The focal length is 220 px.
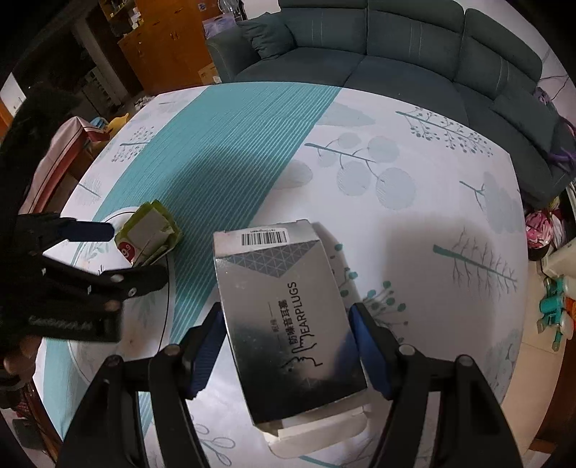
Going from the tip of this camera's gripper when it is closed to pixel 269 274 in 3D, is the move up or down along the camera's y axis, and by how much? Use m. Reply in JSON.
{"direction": "up", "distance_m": 0.023}

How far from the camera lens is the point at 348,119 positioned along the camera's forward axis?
0.637ft

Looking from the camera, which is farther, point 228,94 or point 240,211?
point 228,94

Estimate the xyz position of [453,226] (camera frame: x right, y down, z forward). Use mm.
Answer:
(126, -16, 135)

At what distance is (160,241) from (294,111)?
0.625 feet

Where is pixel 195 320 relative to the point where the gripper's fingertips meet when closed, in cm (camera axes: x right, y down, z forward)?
(-6.6, 1.4, 0.8)

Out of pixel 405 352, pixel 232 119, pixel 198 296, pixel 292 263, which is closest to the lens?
pixel 405 352

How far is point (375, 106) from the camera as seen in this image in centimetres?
20.1

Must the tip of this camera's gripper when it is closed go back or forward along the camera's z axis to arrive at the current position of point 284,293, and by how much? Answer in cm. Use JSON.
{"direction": "back", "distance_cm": 2.2}

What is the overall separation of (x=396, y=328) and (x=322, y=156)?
0.146 m

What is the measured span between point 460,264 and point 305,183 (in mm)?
134

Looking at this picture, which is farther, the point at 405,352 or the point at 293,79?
the point at 293,79

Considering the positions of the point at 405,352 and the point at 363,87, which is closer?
the point at 405,352

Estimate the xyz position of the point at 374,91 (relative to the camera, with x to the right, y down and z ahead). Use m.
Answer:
(0.352, -0.641, 0.685)

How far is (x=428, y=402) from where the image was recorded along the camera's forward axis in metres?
0.092

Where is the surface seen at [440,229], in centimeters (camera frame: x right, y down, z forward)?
(11.2, -1.4, 13.6)

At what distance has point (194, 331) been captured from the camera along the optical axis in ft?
0.292

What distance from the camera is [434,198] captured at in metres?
0.146

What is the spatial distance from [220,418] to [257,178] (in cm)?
18.5

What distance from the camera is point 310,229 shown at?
0.131m

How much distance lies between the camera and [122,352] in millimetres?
132

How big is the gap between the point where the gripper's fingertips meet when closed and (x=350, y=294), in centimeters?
3.8

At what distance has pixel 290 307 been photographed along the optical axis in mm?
104

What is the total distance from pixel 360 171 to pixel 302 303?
11.9 cm

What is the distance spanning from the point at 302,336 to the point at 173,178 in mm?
197

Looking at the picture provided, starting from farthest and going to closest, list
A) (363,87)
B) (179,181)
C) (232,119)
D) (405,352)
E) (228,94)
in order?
(363,87)
(228,94)
(232,119)
(179,181)
(405,352)

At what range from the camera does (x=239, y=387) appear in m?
0.116
